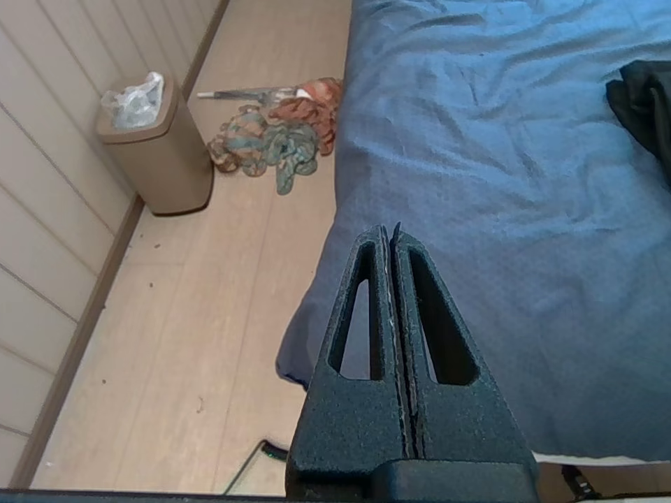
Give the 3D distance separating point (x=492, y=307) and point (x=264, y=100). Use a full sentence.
The estimated distance from point (x=264, y=100) to point (x=492, y=307) is 46.0 inches.

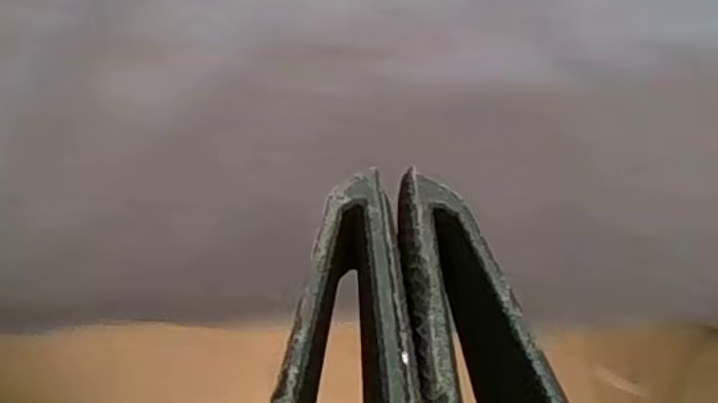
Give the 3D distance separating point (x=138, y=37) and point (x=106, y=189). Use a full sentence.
The estimated distance from point (x=106, y=189) to point (x=138, y=37) is 2.5 inches.

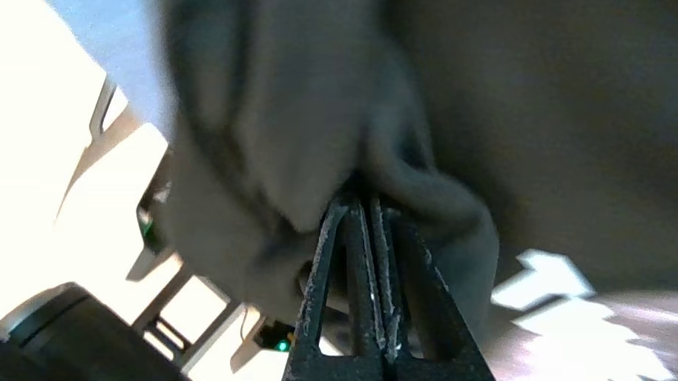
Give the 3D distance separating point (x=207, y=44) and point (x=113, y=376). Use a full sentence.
The estimated distance from point (x=113, y=376) to point (x=207, y=44) is 11.7 inches.

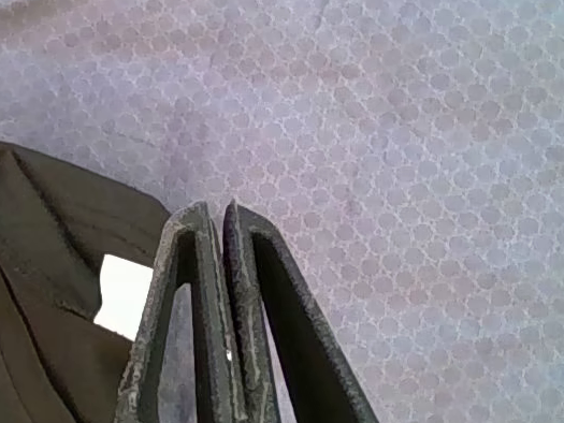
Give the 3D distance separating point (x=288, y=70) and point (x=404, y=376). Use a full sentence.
The estimated distance from point (x=404, y=376) to point (x=288, y=70) is 4.9 inches.

